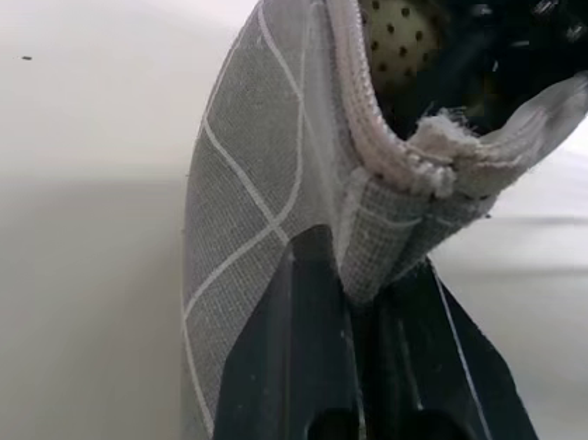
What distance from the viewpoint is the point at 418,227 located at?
6.4 centimetres

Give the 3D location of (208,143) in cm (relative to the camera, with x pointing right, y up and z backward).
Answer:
(-2.2, 2.0, -14.1)

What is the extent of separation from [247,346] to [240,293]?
0.048 metres

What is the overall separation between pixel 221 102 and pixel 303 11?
41 mm

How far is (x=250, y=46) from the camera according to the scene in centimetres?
13.1

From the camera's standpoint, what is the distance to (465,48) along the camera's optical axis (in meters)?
0.150

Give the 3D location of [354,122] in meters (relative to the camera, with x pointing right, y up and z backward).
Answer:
(0.007, 0.012, -0.066)

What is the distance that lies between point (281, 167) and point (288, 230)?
15 millimetres

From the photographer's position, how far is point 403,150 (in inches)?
2.37

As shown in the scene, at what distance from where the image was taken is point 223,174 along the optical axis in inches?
5.14

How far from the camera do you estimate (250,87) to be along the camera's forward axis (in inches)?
5.06

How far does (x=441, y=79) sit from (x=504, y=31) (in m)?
0.023

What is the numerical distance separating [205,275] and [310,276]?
60 millimetres

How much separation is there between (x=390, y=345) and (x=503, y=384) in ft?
0.044

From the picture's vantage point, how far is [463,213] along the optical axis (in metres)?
0.065

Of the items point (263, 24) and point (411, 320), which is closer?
point (411, 320)

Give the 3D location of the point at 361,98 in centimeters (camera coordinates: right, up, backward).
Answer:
(0.8, 1.5, -6.8)

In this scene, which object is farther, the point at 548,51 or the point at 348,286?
the point at 548,51

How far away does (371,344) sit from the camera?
0.069 m

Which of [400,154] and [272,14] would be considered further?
[272,14]

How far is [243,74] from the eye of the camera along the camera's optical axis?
0.432ft
